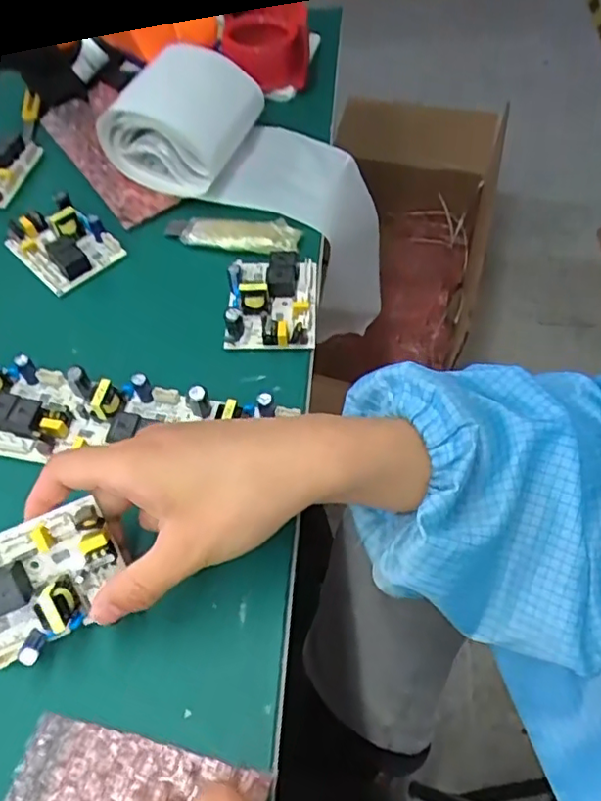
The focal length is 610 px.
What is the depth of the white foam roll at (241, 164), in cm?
57.2
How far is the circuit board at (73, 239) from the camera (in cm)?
47.3
